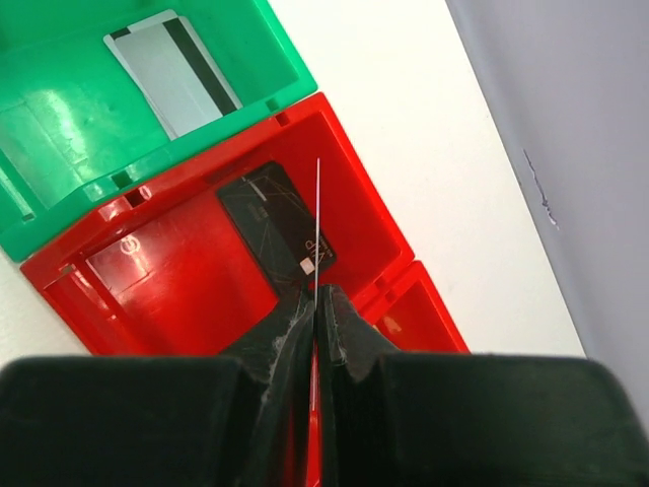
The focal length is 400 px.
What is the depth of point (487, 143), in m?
0.43
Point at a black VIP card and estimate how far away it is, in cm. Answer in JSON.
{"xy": [274, 220], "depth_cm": 28.9}
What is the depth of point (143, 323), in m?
0.24
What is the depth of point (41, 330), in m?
0.22
